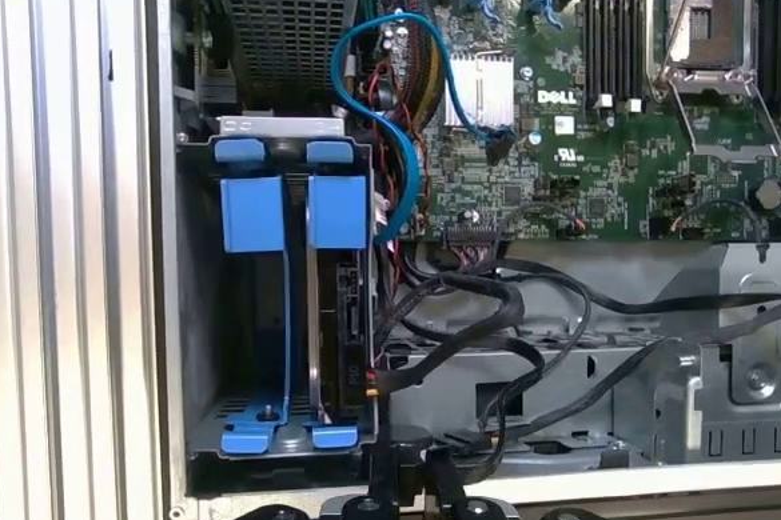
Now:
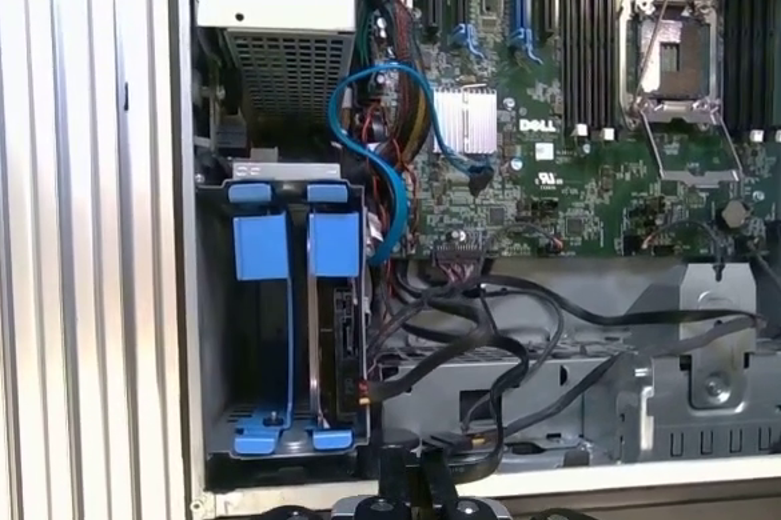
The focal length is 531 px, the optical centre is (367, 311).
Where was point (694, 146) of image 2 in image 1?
[726, 120]
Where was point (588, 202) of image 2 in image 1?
[611, 180]
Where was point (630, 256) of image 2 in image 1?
[656, 240]
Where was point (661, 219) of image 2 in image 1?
[691, 199]
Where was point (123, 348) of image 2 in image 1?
[107, 338]
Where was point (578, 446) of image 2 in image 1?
[609, 445]
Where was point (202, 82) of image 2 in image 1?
[186, 27]
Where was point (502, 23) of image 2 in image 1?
out of view
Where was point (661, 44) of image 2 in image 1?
[691, 9]
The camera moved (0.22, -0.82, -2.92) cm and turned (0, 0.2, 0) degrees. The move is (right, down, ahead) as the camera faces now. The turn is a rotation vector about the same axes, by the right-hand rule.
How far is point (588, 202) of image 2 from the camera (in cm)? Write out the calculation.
Same point in image 1: (611, 180)
Lens distortion: small
Corrected for the turn = (611, 180) rotated by (0, -0.2, 0) degrees = (609, 180)
Parallax in y = 180 − 202 = -22 px
Pixels from centre = 180 − 311 = -131 px
Depth = (focal length × move down − pixels from centre × move ahead) / parallax = (531 × (-0.82) − (-131) × (-2.92)) / (-22) = (-435.42 − 382.52) / (-22) = -817.94 / (-22) = 37.2 cm
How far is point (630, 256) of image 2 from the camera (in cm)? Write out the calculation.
Same point in image 1: (656, 240)
Lens distortion: small
Corrected for the turn = (656, 240) rotated by (0, -0.2, 0) degrees = (654, 240)
Parallax in x = 654 − 630 = 24 px
Pixels from centre = 654 − 367 = 287 px
Depth = (focal length × move right − pixels from centre × move ahead) / parallax = (531 × 0.22 − 287 × (-2.92)) / 24 = (116.82 − (-838.04)) / 24 = 954.86 / 24 = 39.8 cm
